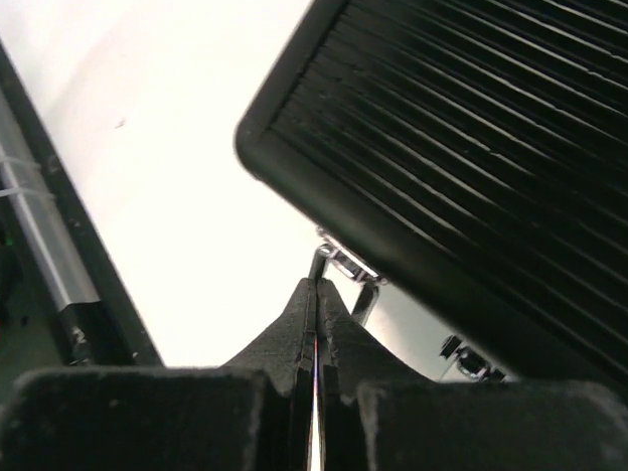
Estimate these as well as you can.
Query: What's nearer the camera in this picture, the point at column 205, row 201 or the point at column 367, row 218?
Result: point at column 367, row 218
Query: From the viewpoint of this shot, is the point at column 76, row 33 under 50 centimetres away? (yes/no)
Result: Yes.
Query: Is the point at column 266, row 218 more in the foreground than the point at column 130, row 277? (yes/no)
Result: Yes.
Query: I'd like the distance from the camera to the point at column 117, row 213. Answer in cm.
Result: 23.9
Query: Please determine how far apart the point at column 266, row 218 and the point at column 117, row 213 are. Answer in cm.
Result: 9.6
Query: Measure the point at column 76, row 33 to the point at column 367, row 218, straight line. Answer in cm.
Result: 24.8
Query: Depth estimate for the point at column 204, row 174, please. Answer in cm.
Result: 21.4
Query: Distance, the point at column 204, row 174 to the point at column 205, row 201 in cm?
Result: 1.4
